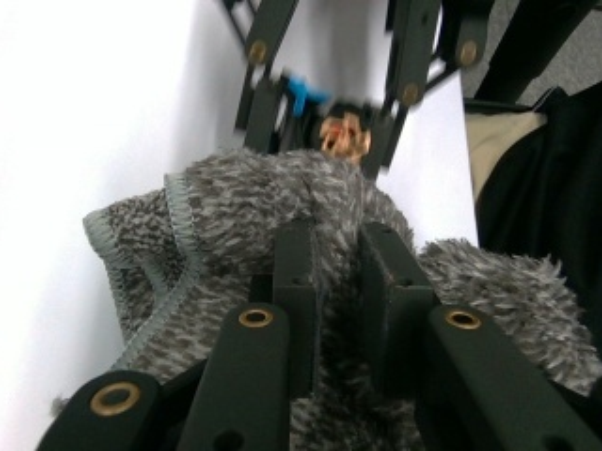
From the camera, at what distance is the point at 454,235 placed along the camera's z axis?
0.647 feet

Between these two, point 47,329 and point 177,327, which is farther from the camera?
point 47,329

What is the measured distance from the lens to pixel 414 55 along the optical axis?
138 mm

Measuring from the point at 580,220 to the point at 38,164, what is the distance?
1.027 feet

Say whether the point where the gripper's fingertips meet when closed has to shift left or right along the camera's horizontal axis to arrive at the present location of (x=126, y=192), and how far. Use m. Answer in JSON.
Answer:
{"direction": "left", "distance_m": 0.088}

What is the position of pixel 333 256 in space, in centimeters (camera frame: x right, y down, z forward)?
(0.7, 0.7, 8.8)

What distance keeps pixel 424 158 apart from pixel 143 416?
183mm

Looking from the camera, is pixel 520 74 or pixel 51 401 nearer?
pixel 51 401

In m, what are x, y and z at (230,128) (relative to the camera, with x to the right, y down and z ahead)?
(-0.034, -0.047, 0.197)

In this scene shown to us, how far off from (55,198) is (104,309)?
5.5 cm

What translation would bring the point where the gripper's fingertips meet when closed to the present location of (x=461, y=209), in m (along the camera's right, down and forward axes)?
(0.070, -0.014, 0.088)

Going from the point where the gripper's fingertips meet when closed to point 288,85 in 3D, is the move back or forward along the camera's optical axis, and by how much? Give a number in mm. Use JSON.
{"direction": "forward", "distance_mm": 28}

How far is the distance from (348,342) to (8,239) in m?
0.161

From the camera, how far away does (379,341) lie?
0.077 meters

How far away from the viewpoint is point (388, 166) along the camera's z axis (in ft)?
0.498

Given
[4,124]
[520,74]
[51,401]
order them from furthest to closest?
1. [520,74]
2. [4,124]
3. [51,401]

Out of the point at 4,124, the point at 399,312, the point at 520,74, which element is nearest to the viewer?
the point at 399,312

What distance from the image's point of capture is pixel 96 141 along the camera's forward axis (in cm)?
18.7

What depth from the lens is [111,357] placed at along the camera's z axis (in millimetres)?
165

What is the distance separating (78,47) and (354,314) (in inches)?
7.71

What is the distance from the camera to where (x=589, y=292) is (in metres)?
0.239

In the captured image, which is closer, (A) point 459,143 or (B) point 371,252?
(B) point 371,252

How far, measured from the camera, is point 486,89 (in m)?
0.485

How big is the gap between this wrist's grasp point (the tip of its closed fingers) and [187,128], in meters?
0.116

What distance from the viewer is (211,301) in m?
0.091

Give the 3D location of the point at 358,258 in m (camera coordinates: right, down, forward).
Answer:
(0.013, 0.007, 0.089)

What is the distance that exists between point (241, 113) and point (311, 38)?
9.2 cm
